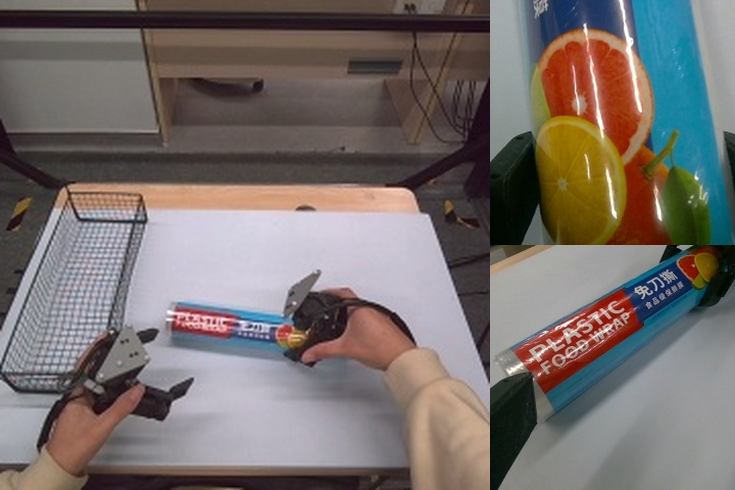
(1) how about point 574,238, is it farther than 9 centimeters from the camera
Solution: nope
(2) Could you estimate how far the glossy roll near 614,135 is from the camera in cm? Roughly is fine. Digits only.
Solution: 6
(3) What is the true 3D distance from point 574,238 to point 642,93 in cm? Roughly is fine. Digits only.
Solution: 4
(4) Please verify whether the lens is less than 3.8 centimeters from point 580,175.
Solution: nope
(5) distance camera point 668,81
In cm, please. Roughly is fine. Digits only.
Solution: 7
